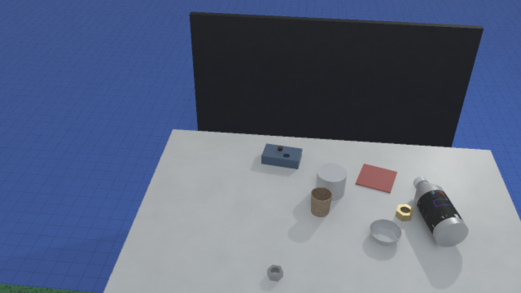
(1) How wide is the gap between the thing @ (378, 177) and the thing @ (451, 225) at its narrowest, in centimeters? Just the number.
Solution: 4.7
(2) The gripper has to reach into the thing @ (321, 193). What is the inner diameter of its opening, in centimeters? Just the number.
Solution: 4.1
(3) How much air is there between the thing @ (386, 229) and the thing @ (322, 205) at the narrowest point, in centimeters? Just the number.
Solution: 9.0
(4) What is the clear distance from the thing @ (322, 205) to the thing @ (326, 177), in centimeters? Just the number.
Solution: 1.6
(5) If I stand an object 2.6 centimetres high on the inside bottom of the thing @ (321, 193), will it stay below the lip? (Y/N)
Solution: Y
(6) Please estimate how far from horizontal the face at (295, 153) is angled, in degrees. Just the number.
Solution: 1
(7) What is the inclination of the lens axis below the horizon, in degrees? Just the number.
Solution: 36
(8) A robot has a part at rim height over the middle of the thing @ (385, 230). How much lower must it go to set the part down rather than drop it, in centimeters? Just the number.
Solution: 1.7
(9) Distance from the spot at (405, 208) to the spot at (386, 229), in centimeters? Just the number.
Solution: 7.1
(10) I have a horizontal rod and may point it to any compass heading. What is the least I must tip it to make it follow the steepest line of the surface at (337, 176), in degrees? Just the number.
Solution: 1
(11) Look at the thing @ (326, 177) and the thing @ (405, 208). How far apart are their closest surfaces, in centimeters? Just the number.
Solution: 11.6
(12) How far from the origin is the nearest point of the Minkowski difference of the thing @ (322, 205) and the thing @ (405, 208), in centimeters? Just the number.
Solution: 13.5
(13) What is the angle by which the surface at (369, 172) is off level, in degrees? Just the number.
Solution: 0
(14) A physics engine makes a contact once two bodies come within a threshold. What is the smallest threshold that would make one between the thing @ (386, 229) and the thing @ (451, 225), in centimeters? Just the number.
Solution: 5.3
